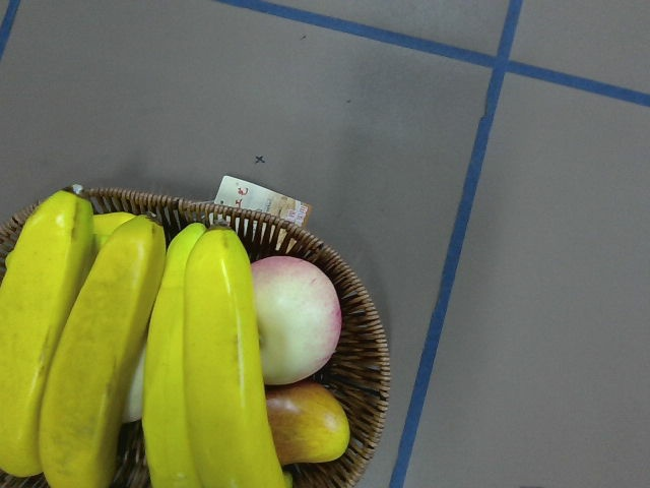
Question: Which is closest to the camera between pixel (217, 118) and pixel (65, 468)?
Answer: Pixel (65, 468)

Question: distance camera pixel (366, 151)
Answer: 37.4 cm

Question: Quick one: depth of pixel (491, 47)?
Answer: 37.8 cm

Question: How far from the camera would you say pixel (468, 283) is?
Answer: 36.3 cm

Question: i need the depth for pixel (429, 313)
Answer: 36.2 cm

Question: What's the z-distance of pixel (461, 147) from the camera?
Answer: 37.2 cm

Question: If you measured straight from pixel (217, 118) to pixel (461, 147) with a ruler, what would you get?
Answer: 19.6 cm

